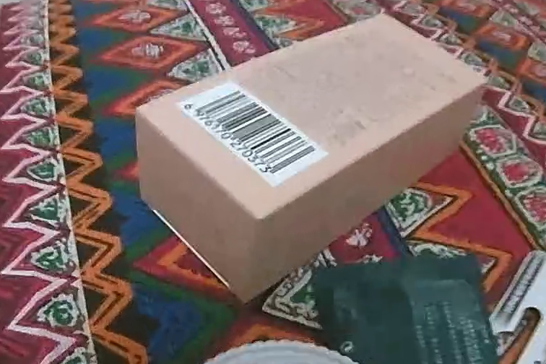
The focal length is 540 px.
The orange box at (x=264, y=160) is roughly 0.058 meters across.
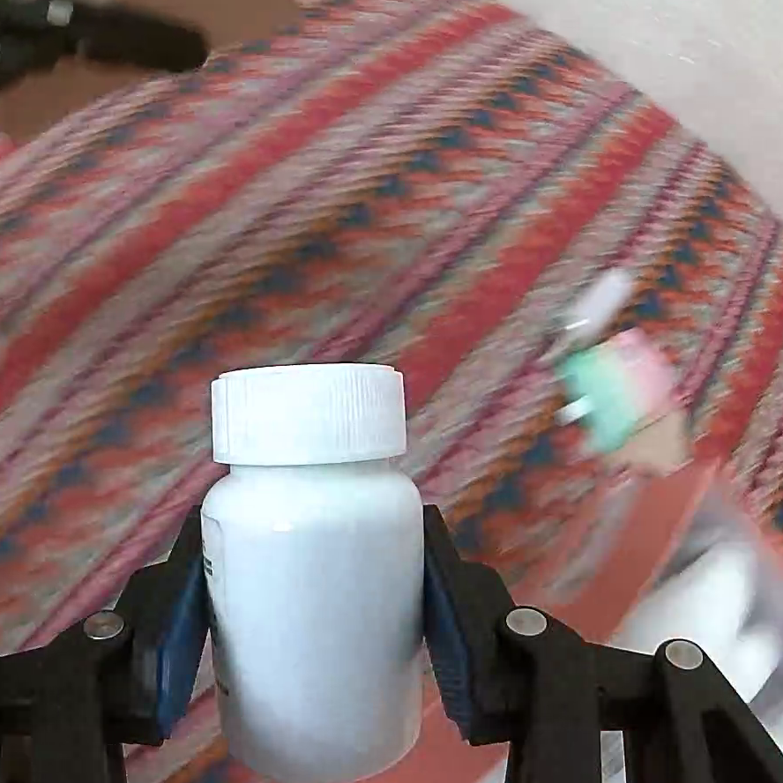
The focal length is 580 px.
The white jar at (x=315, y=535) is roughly 0.033 meters across.
